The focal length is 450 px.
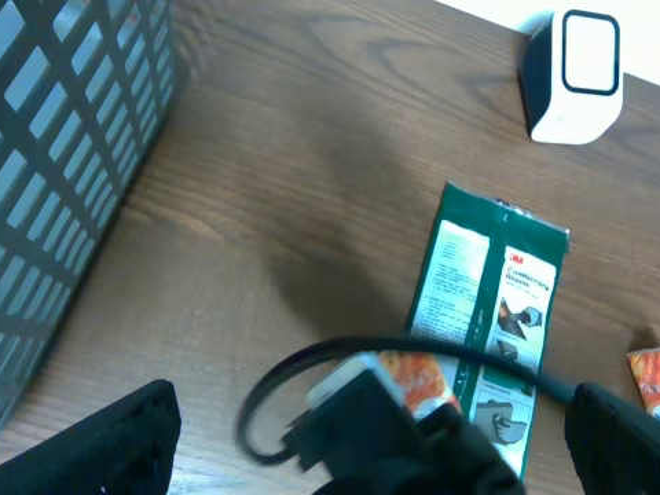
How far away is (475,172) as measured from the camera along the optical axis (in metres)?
0.461

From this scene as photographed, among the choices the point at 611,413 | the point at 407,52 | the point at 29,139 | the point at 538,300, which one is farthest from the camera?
the point at 407,52

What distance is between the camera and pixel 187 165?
415 millimetres

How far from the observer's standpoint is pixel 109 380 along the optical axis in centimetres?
35.5

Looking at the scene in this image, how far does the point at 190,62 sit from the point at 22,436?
1.126 ft

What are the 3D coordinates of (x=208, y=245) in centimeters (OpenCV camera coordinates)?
(-10.4, -0.2, 39.7)

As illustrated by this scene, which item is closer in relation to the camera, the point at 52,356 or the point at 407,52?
the point at 52,356

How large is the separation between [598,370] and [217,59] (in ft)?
1.601

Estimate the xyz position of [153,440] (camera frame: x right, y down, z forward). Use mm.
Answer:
(-33, 37, 88)

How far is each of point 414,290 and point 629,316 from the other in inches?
9.46

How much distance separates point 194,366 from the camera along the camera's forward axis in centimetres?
36.6

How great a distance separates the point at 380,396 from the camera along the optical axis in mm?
229

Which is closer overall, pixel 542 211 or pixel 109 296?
pixel 109 296

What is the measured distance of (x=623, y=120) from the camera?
52.0 centimetres

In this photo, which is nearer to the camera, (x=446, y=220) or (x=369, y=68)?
(x=446, y=220)

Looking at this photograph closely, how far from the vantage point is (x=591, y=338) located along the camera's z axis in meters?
0.428

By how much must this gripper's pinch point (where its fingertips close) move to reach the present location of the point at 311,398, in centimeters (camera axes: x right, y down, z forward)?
(-1.8, 4.7, 14.8)

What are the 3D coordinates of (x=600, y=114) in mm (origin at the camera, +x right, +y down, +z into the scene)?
(285, -141, 445)

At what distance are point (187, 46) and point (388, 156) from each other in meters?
0.224

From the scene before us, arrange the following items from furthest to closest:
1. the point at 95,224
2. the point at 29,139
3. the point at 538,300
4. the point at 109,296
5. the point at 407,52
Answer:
1. the point at 407,52
2. the point at 538,300
3. the point at 109,296
4. the point at 95,224
5. the point at 29,139

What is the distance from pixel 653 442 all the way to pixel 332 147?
0.403m

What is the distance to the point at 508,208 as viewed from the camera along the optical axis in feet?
1.467

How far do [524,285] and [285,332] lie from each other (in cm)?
23.3

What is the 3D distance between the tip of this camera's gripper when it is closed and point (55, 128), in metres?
0.223

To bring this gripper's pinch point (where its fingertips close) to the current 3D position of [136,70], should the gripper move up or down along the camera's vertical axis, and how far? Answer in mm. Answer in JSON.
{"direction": "up", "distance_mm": 150}

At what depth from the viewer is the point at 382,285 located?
1.346 feet

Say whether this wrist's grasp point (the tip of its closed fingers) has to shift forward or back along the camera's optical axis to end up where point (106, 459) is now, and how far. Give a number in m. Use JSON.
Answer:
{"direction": "back", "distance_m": 0.021}
